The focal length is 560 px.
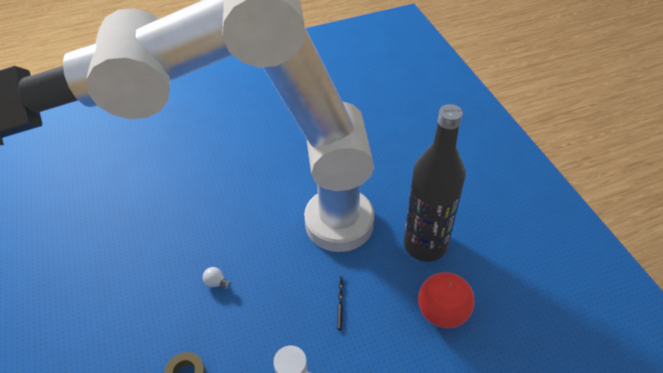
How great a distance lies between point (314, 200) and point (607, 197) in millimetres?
1576

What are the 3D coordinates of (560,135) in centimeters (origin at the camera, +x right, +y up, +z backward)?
(96.4, 21.6, -235.5)

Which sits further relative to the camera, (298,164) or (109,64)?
(298,164)

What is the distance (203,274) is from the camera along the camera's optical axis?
90.2 cm

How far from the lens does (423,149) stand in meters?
1.109

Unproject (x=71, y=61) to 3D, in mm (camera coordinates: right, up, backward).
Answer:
(-307, 147, -661)

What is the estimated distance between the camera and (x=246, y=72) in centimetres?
127.8

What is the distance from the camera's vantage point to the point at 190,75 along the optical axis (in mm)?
1273

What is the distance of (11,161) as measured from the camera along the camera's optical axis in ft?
3.634

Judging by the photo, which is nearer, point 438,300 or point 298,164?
point 438,300

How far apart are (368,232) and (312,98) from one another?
313 mm

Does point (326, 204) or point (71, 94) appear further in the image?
point (326, 204)

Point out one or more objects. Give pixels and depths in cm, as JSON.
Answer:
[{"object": "bottle", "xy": [436, 191], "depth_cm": 80.1}, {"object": "bulb", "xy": [215, 278], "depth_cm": 89.4}]

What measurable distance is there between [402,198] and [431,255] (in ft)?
0.468

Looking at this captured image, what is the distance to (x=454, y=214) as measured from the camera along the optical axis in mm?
863

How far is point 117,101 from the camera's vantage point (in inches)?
26.16

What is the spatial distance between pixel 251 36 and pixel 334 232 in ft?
1.347

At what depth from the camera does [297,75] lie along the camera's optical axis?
2.267 ft
